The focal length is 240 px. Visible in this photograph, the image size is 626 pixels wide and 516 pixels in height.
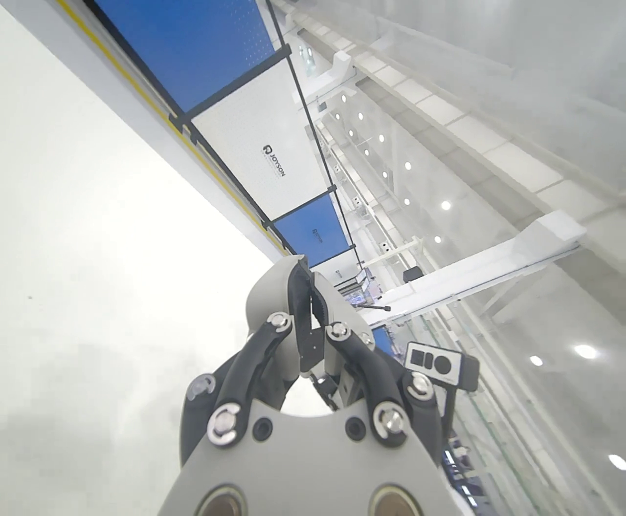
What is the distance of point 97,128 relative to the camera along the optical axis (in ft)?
0.890

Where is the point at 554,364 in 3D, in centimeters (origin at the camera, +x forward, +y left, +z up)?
(306.4, -359.6, -134.5)

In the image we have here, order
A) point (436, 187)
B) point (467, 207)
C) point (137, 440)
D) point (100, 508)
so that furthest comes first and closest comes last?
point (436, 187), point (467, 207), point (137, 440), point (100, 508)

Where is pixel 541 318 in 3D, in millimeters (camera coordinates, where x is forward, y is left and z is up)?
(3087, -3367, -676)

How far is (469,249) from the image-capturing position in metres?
3.805

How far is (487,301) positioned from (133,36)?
5547mm

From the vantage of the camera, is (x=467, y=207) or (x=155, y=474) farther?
(x=467, y=207)

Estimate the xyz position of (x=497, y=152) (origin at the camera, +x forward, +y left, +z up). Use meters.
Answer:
(2.827, -2.487, 1.557)

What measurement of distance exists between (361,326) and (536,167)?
12.771ft

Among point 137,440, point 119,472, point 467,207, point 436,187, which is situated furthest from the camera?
point 436,187

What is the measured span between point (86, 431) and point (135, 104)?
81.18 inches

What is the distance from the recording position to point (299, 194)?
2659 mm

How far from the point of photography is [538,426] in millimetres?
3291

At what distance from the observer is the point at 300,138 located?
211.0cm

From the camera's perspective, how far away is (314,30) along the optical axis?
5.410 meters

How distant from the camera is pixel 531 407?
3.447m

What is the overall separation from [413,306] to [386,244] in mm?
2212

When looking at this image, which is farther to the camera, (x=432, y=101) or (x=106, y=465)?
(x=432, y=101)

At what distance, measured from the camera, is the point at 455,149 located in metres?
3.511

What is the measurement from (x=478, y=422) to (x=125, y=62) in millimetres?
7050

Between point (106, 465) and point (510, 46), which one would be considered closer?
point (106, 465)

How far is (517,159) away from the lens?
269.1 cm

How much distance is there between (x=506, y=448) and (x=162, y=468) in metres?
6.029
